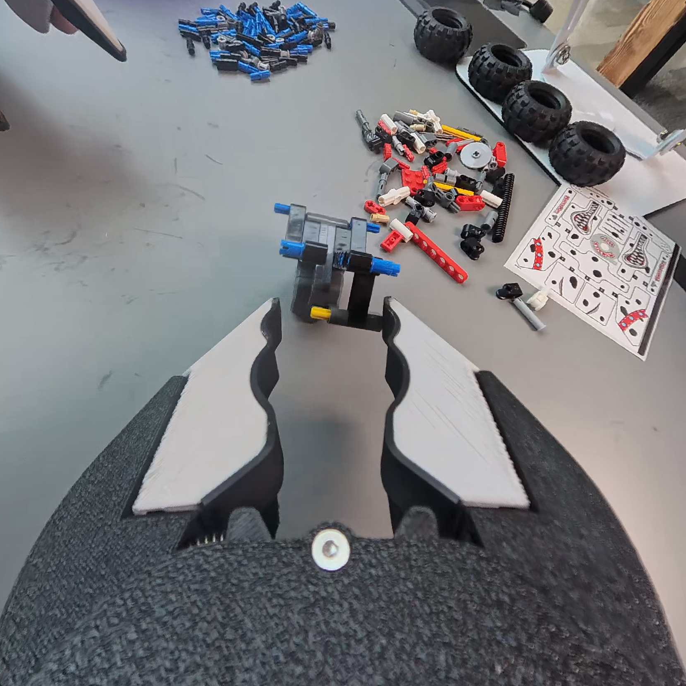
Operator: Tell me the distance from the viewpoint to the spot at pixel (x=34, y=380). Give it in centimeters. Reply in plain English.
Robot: The spot at pixel (x=34, y=380) appears at a camera distance of 14.7cm.
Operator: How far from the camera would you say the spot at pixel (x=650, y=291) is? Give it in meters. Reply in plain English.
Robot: The z-distance from the camera to the spot at pixel (x=650, y=291) is 0.248m.
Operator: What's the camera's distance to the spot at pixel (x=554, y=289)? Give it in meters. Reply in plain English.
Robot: The estimated depth of the spot at pixel (x=554, y=289) from the camera is 0.231m.
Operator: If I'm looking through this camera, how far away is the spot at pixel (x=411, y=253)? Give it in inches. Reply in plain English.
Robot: The spot at pixel (x=411, y=253) sits 8.7in from the camera.
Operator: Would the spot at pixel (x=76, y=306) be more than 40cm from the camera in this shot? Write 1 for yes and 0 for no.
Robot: 0
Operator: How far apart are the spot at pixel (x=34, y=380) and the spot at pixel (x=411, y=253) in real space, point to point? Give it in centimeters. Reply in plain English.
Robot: A string stretched from the spot at pixel (x=34, y=380) to the spot at pixel (x=411, y=253) would measure 21.3cm.
